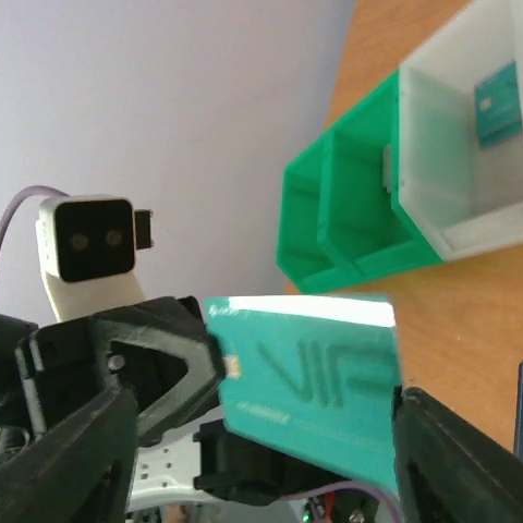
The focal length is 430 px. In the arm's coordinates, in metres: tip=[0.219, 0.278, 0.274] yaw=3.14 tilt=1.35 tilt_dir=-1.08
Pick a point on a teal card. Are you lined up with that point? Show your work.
Teal card: at (312, 380)
Going straight down, the gripper lands at: (388, 424)
Offset right in the image ~ -0.020 m
Offset up in the image ~ 0.015 m
Image right, in the arm's axes = (cos(yaw), sin(yaw)) = (cos(3.14), sin(3.14)) = (-1.000, 0.002)
Image up, in the arm's axes = (-sin(yaw), cos(yaw)) = (-0.002, -1.000)
Move = offset right * image right + offset up * image up = -0.020 * (-1.000, 0.002) + 0.015 * (-0.002, -1.000) = (0.020, -0.015) m
Goal = tip + move = (0.219, 0.278) + (0.020, -0.015) = (0.239, 0.263) m
Distance to move = sqrt(0.020**2 + (-0.015)**2) = 0.025 m
Lined up (within 0.02 m)? 0.025 >= 0.02, so no
